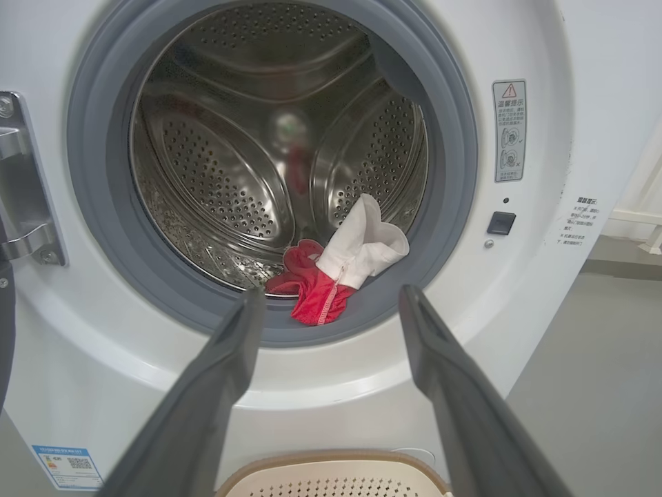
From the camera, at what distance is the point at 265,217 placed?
713 millimetres

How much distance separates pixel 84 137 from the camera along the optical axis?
0.855ft

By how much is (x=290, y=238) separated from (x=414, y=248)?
0.42m

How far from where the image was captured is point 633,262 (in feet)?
4.35

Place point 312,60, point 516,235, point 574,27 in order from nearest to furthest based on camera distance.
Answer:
point 574,27 → point 516,235 → point 312,60

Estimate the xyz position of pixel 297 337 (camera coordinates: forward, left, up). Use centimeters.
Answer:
(37.6, 3.6, -10.2)

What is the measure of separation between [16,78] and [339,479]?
0.55 m

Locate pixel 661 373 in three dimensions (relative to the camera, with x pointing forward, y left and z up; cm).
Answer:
(87.8, -93.1, -35.0)

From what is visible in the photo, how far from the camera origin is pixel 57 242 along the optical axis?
29.5cm

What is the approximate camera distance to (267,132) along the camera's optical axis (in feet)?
2.07

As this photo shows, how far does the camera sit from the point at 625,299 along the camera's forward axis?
1.21 m

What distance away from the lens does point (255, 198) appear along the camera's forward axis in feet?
2.27

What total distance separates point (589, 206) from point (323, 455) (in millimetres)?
428

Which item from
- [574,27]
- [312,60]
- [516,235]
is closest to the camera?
[574,27]

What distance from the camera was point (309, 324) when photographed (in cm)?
38.0

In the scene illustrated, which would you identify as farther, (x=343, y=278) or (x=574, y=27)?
(x=343, y=278)

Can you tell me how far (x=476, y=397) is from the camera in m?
0.06

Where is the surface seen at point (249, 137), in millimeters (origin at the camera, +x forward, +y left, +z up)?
(635, 148, 205)

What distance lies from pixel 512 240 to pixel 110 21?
382 millimetres

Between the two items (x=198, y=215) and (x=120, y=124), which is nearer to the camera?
(x=120, y=124)

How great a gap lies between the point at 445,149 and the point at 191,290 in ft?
0.97

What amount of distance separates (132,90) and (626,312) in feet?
5.02

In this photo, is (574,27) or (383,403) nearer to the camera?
(574,27)
